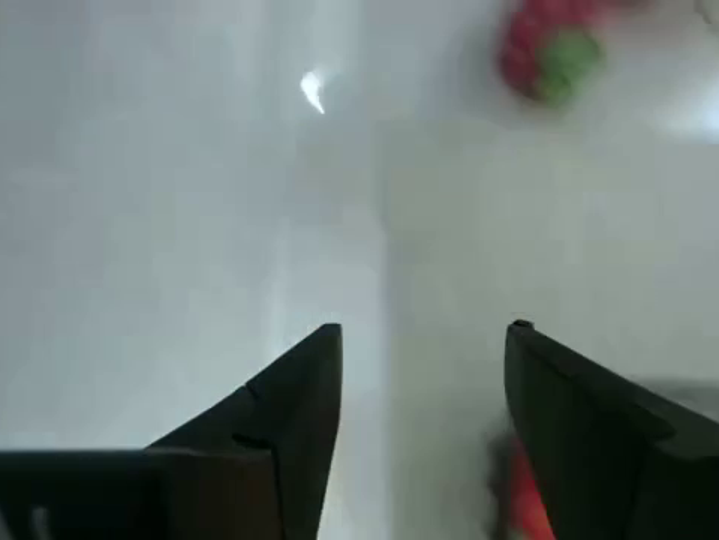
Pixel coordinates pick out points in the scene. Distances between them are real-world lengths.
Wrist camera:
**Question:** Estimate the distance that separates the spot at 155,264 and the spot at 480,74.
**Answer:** About 0.290 metres.

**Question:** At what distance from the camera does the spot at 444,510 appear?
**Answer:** 0.300 metres from the camera.

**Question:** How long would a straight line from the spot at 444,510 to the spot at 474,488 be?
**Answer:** My estimate is 0.023 metres.

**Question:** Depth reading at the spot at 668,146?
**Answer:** Approximately 0.368 metres.

